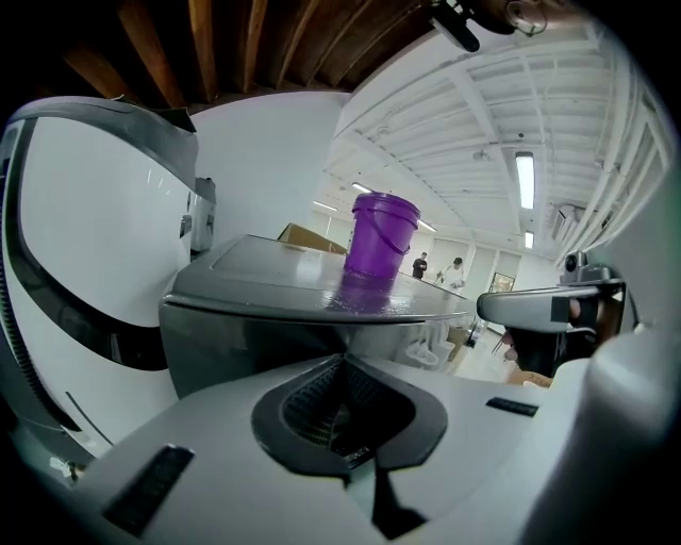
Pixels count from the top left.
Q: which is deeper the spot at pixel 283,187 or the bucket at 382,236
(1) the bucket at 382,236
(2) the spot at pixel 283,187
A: 2
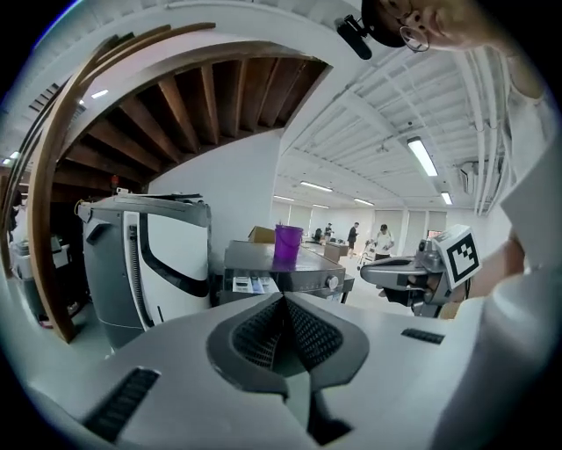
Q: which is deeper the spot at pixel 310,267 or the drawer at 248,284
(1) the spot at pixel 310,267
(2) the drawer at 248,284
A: 1
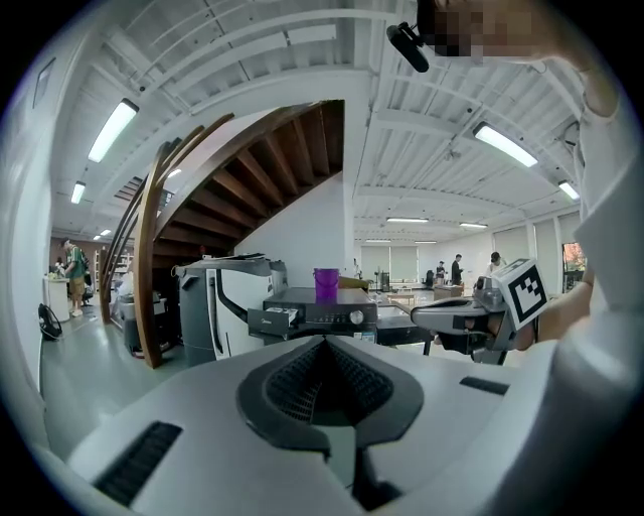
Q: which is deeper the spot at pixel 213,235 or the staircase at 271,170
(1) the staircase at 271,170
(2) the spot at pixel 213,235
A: 2
